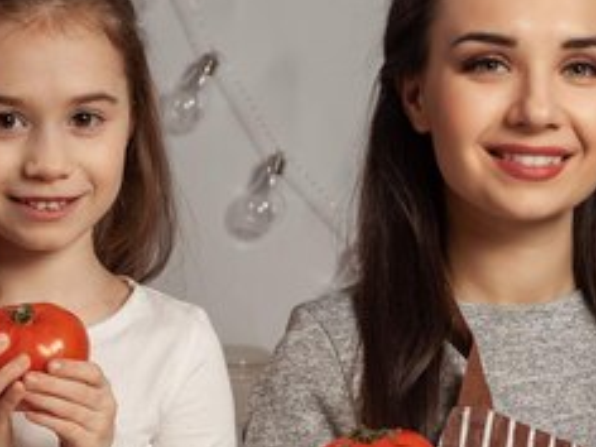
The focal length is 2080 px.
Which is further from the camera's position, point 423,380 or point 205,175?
point 205,175

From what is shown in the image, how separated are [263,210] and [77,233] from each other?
1490mm

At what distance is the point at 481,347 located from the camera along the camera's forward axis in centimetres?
179

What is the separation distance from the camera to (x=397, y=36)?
5.99 ft

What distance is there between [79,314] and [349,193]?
1412 mm

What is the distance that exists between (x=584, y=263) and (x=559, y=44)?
0.23m

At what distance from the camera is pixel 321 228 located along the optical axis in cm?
316

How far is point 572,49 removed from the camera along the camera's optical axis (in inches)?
67.1

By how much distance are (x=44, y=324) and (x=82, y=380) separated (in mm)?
48

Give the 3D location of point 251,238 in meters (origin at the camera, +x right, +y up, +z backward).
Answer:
(-0.07, -0.02, -3.17)

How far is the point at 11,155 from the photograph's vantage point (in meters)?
1.64

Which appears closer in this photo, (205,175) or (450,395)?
(450,395)

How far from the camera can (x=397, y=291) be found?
70.2 inches

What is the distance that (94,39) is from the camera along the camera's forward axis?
5.63 ft

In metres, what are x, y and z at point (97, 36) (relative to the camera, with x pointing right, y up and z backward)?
(-0.16, 0.15, -1.72)

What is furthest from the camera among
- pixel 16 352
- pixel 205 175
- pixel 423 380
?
pixel 205 175

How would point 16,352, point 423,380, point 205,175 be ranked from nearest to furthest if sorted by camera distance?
point 16,352 < point 423,380 < point 205,175

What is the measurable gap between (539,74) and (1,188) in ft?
1.44

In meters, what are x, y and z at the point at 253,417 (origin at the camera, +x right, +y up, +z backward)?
(-0.04, -0.17, -1.79)

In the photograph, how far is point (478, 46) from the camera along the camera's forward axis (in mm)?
1713

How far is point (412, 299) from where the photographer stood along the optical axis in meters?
1.78

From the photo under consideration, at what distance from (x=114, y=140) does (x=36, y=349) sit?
26 centimetres
